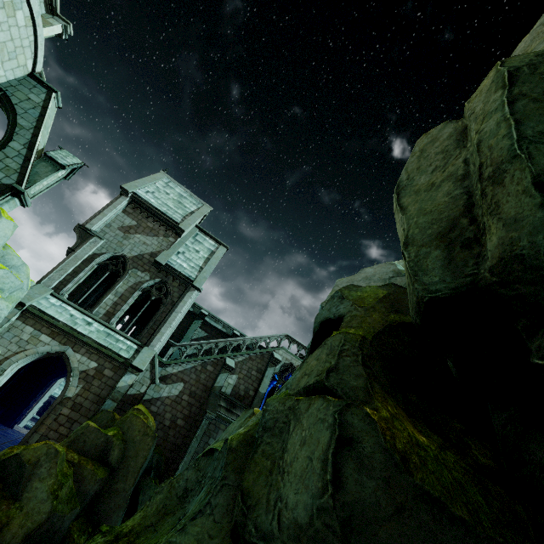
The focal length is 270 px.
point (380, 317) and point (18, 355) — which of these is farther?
point (18, 355)

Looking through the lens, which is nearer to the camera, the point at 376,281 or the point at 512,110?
the point at 512,110

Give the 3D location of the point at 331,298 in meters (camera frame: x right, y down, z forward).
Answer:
(1.68, 0.76, 7.75)

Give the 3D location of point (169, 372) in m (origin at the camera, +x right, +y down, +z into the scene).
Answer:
(-6.70, 6.58, 17.78)

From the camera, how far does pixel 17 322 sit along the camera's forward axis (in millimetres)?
14055

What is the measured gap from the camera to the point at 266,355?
70.7ft

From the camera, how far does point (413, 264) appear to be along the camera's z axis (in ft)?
14.8

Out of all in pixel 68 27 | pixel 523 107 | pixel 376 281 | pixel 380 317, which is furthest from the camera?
pixel 68 27

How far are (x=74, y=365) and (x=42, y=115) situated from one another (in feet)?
43.1

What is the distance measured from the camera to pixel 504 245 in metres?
3.20

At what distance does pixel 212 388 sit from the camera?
1827cm

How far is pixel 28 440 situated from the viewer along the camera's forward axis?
1255cm

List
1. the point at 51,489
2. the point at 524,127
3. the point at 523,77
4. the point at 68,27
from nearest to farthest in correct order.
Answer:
the point at 524,127 → the point at 523,77 → the point at 51,489 → the point at 68,27

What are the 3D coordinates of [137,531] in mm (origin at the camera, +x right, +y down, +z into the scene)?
(-2498, 4814, 5043)

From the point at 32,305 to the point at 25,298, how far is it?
1.59 feet

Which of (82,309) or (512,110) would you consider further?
(82,309)

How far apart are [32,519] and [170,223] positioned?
671 inches

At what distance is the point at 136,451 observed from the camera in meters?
12.1

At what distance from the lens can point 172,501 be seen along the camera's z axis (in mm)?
5465

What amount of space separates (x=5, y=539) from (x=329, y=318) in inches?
415

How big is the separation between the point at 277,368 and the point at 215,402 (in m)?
5.79

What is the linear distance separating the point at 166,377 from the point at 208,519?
1525 centimetres

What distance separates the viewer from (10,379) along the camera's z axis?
1831 centimetres
